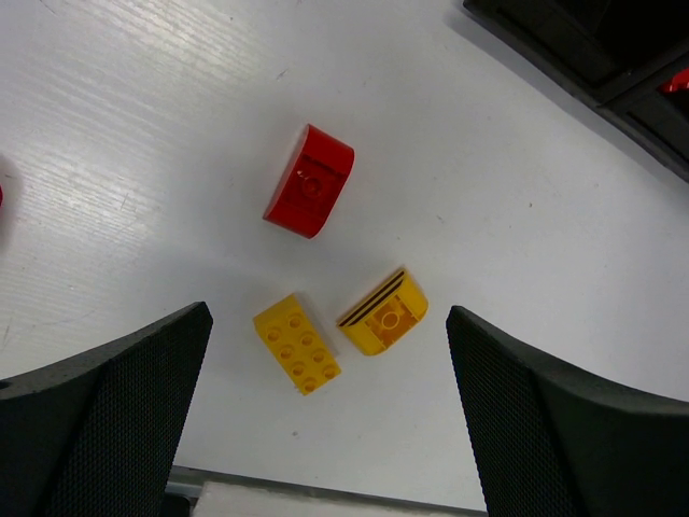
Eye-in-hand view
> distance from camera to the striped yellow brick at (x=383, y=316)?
11.3 inches
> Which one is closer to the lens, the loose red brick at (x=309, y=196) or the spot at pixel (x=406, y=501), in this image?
The loose red brick at (x=309, y=196)
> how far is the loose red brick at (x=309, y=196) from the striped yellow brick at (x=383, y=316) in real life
3.9 inches
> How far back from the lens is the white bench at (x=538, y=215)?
12.7 inches
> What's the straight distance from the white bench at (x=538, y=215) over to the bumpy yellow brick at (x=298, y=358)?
8.3 inches
